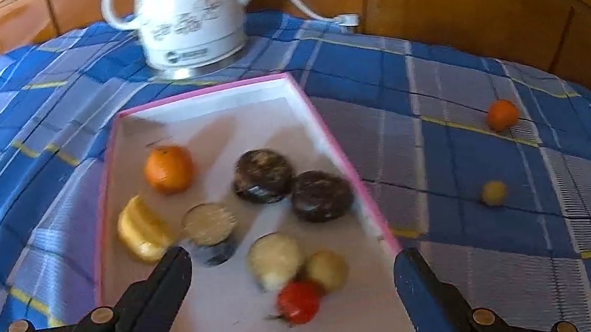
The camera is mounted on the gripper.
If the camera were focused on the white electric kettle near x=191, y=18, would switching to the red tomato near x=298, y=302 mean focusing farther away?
no
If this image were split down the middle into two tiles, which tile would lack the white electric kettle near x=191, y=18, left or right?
right
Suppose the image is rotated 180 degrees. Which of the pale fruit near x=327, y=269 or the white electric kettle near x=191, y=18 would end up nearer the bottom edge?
the white electric kettle
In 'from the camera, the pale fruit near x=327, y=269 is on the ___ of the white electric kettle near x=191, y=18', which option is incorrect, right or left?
left
